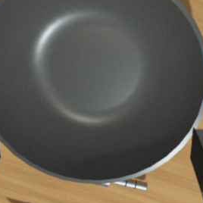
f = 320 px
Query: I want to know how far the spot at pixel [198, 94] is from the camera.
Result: Depth: 7.7 in.
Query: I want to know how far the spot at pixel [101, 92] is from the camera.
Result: Depth: 9.0 in.
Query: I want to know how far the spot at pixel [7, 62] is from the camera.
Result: Depth: 8.3 in.
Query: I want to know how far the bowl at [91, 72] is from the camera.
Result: Depth: 8.8 in.
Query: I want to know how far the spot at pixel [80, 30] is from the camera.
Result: Depth: 8.3 in.
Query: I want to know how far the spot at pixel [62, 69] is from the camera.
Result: Depth: 8.8 in.
